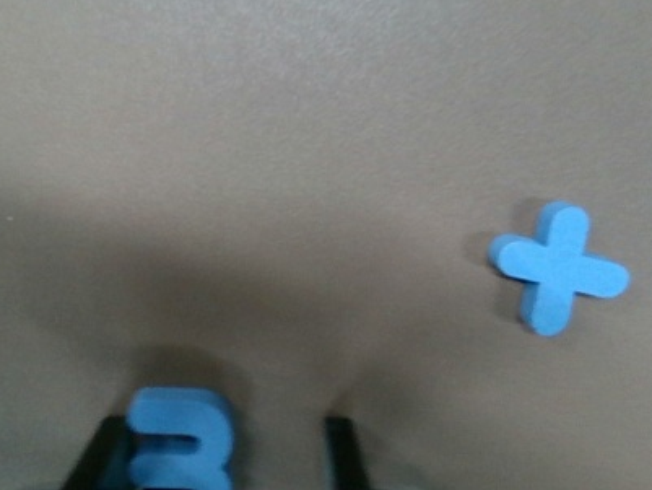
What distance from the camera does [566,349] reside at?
0.156m

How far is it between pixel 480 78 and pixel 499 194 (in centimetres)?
2.6

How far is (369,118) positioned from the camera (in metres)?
0.141

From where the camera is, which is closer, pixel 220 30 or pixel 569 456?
pixel 220 30

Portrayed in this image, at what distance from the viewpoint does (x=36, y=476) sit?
0.152 meters

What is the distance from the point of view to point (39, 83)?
0.134 m

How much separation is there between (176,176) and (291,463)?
7.5 cm

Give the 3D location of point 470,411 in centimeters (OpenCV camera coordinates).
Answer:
(3.4, 4.0, 15.7)

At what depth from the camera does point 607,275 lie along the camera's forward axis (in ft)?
0.476

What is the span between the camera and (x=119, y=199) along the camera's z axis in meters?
0.140

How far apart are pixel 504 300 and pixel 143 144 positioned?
9.1 centimetres

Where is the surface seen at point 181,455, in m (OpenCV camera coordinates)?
(-0.034, 0.049, 0.148)

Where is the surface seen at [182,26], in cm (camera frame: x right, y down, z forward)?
(-3.1, -4.8, 13.4)

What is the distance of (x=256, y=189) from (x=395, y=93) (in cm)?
3.8

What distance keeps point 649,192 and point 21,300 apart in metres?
0.147

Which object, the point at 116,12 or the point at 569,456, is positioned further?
the point at 569,456

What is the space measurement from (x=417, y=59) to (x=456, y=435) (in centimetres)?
9.0

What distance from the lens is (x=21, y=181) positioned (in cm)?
13.7

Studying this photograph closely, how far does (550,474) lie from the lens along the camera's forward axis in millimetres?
163

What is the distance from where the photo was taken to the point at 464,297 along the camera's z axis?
0.151 metres

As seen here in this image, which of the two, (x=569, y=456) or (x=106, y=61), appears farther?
(x=569, y=456)
